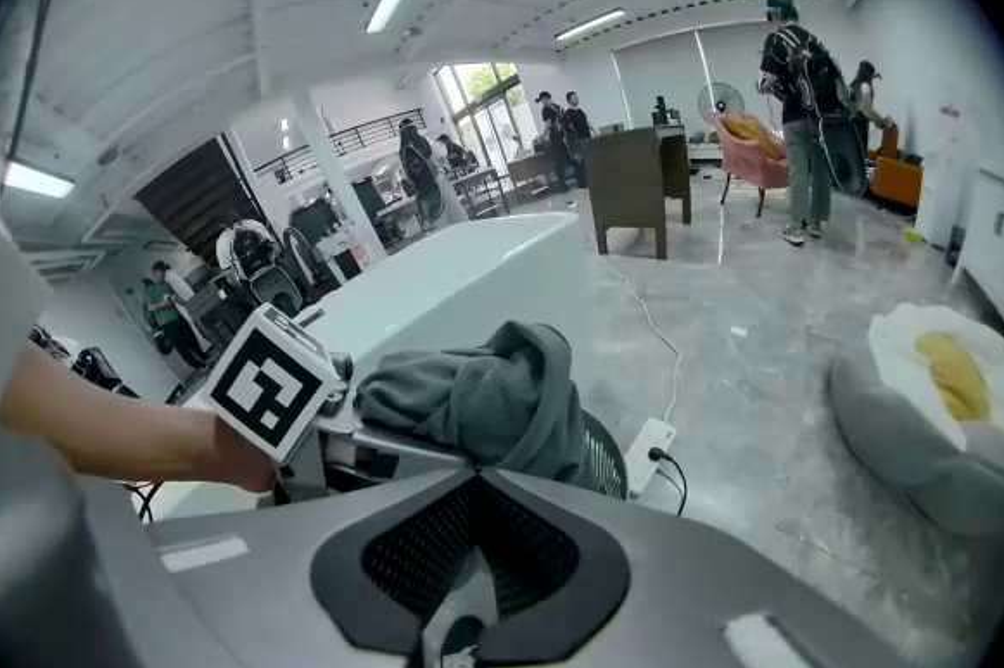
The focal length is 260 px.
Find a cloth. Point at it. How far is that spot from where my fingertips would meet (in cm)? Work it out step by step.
Where the fingertips would meet: pixel (465, 466), depth ~ 10.7 cm
Cloth: pixel (503, 403), depth ~ 18.2 cm
Forward = object depth - fingertip depth = 18.2 - 10.7 = 7.5 cm
Right of the fingertips ~ 2.3 cm
Down from the fingertips ~ -1.1 cm
Total distance = sqrt(forward**2 + right**2 + down**2) = sqrt(7.5**2 + 2.3**2 + (-1.1)**2) = 7.9 cm
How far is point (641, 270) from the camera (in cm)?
131.3
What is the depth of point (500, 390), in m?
0.184
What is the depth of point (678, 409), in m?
0.663
